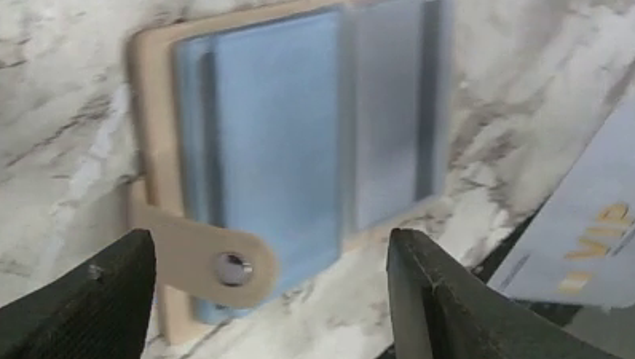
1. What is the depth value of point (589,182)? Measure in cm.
18.3 centimeters from the camera.
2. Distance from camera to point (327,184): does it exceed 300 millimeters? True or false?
False.
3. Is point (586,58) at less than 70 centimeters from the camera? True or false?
True.
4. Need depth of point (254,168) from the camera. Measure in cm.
It's about 21.7 centimeters away.
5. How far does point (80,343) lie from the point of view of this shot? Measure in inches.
Looks like 3.8 inches.
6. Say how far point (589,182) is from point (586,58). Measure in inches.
roughly 10.5 inches
